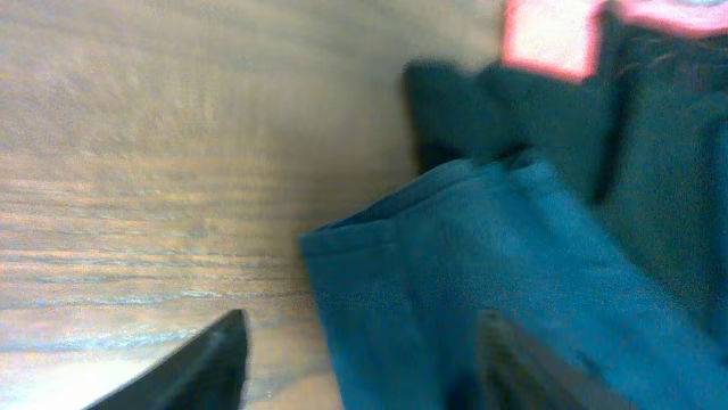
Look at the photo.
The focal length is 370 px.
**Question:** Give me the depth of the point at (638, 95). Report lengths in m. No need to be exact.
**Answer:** 0.25 m.

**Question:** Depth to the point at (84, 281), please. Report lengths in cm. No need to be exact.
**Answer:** 16 cm.

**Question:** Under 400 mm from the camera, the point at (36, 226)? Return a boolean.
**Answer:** True

